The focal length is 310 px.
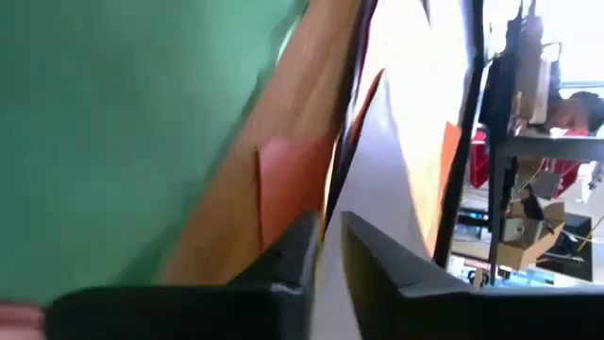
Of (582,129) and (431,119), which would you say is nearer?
(431,119)

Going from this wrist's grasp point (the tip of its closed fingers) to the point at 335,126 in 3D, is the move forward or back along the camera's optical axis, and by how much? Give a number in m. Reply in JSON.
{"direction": "forward", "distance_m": 0.056}

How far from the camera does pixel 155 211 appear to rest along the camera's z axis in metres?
0.089

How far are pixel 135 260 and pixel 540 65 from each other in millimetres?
1326

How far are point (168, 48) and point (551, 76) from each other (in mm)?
1531

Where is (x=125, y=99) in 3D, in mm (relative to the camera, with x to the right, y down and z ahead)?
(-46, -19, 80)

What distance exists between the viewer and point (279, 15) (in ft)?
0.410

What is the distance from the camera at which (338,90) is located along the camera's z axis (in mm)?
165

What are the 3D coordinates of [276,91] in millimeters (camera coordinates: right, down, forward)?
(-11, -33, 126)

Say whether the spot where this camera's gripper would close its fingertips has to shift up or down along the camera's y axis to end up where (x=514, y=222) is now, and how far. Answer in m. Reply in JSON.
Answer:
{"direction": "down", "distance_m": 0.195}

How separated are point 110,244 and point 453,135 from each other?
0.477m

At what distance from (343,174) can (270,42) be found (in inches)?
3.22

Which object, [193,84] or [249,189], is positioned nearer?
[193,84]

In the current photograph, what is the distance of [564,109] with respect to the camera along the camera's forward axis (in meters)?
1.640

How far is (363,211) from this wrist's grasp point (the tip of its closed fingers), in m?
0.095

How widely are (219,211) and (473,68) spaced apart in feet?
1.999

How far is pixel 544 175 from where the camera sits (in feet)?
4.135

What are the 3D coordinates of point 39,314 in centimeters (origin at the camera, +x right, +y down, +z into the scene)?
(-6.1, 3.3, 7.0)

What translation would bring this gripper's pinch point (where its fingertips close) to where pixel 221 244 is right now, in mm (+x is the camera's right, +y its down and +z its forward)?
(-40, 8, 2)

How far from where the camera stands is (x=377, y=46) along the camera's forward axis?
0.192 meters

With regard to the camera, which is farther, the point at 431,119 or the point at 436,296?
the point at 431,119

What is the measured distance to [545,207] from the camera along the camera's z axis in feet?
4.711

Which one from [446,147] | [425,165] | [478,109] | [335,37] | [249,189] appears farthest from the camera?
[478,109]

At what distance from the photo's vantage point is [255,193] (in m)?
0.122

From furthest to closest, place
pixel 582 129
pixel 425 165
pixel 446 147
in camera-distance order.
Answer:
pixel 582 129
pixel 446 147
pixel 425 165

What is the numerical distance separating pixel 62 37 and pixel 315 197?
114mm

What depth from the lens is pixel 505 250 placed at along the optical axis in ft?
4.855
